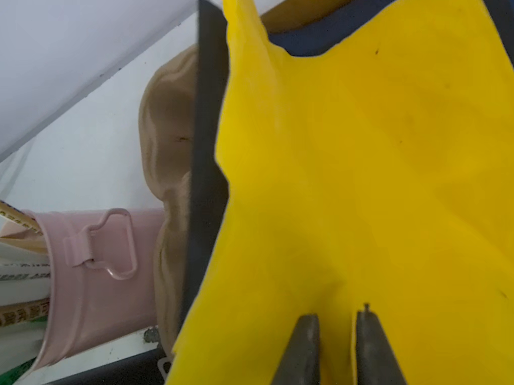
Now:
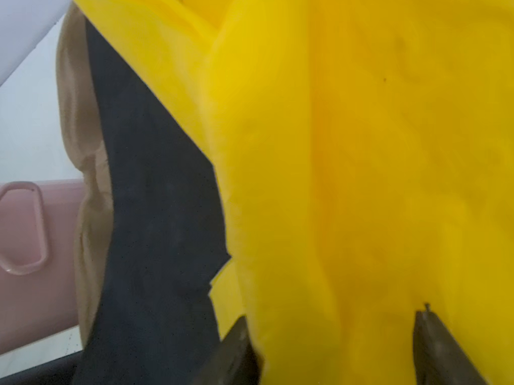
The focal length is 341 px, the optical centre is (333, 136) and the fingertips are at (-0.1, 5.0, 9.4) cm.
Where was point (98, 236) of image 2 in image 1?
[175, 252]
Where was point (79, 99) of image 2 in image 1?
[160, 144]
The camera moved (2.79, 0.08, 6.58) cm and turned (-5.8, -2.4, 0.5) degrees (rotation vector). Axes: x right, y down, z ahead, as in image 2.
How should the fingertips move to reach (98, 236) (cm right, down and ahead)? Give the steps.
Same point in image 1: (175, 252)
Lens distortion: small
Without the rotation = (175, 252) rotated by (5.8, 2.4, -0.5) degrees = (197, 214)
Disparity in x = 197 - 98 = 99 px
Pixels from centre = 197 - 333 = -136 px
Depth = (focal length * move right - pixels from centre * move ahead) / disparity = (341 * 2.79 - (-136) * 6.58) / 99 = (951.39 - (-894.88)) / 99 = 1846.27 / 99 = 18.6 cm
Right of the camera ~ -12.8 cm
Down from the camera ~ 5.2 cm
From the fingertips = (right, down, depth) - fingertips = (-12.8, 5.2, 18.6) - (-0.1, 5.0, 9.4) = (-12.7, 0.2, 9.2) cm
Between the fingers? no
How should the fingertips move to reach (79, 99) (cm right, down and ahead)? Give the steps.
Same point in image 1: (160, 144)
Lens distortion: small
Without the rotation = (160, 144) rotated by (5.8, 2.4, -0.5) degrees = (177, 111)
Disparity in x = 177 - 79 = 98 px
Pixels from centre = 177 - 333 = -156 px
Depth = (focal length * move right - pixels from centre * move ahead) / disparity = (341 * 2.79 - (-156) * 6.58) / 98 = (951.39 - (-1026.48)) / 98 = 1977.87 / 98 = 20.2 cm
Right of the camera = (x - centre x) * depth / focal length = (79 - 333) * 20.2 / 341 = -15.0 cm
Down from the camera = (y - centre y) * depth / focal length = (99 - 136) * 20.2 / 341 = -2.2 cm
From the fingertips = (right, down, depth) - fingertips = (-15.0, -2.2, 20.2) - (-0.1, 5.0, 9.4) = (-14.9, -7.2, 10.8) cm
Between the fingers? no
